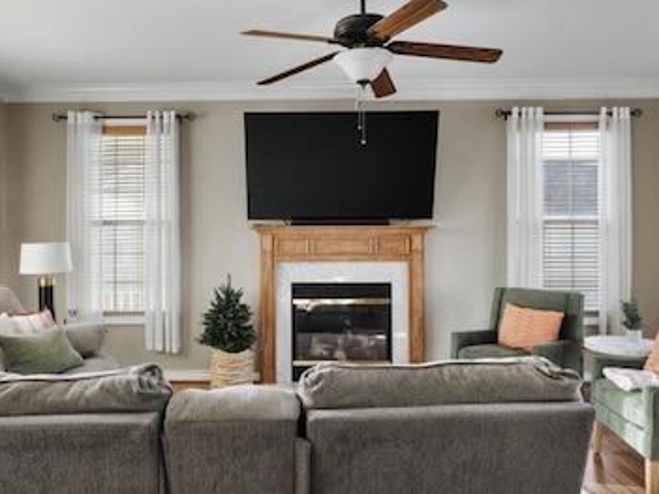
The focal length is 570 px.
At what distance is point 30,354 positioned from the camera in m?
3.29

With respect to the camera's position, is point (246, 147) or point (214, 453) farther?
point (246, 147)

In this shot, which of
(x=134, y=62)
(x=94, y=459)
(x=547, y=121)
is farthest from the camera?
(x=547, y=121)

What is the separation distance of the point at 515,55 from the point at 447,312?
2241mm

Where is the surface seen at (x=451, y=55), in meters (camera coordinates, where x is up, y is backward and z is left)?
(1.01, -3.06, -0.64)

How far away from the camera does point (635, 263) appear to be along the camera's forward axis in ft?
17.4

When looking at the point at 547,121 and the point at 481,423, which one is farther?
the point at 547,121

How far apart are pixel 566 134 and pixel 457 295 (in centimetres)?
173

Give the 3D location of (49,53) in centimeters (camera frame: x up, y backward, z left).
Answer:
(145, -414, 210)

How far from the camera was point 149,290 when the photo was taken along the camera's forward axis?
16.5ft

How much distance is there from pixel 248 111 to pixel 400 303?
2202mm

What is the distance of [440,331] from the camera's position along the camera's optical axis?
528 cm

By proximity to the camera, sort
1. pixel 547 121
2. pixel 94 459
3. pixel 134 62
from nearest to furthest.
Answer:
pixel 94 459 → pixel 134 62 → pixel 547 121

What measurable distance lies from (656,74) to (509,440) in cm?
461

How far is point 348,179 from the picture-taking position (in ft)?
16.7

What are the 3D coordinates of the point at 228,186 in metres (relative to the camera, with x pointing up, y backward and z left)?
(0.55, -5.18, 0.94)

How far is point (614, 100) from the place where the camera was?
527cm

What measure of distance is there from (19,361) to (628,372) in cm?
346

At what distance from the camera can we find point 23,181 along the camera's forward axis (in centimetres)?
513

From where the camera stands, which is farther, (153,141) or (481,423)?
(153,141)

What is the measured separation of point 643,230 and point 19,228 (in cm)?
566

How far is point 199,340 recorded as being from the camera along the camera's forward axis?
192 inches

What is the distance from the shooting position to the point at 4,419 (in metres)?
1.47
